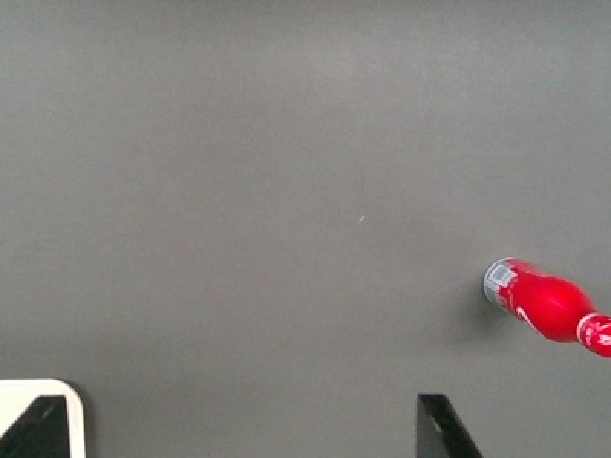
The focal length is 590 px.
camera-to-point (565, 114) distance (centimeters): 60.3
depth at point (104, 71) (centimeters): 56.0
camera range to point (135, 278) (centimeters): 58.9
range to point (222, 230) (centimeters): 59.0
